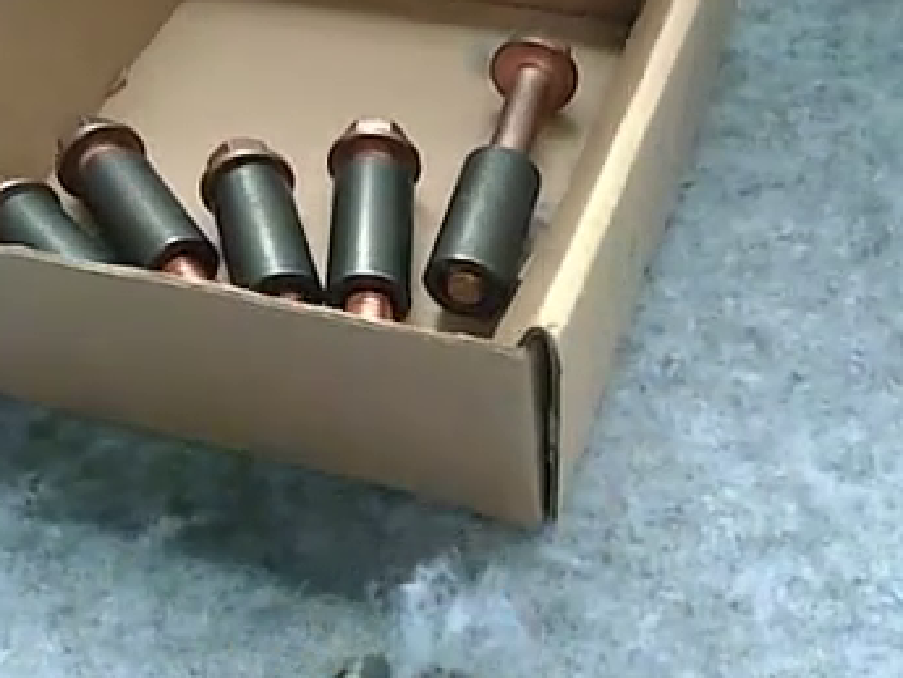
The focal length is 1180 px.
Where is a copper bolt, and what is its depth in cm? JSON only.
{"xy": [537, 77], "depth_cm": 27.6}
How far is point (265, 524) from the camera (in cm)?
22.3
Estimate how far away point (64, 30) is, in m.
0.28
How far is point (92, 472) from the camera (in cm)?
23.4
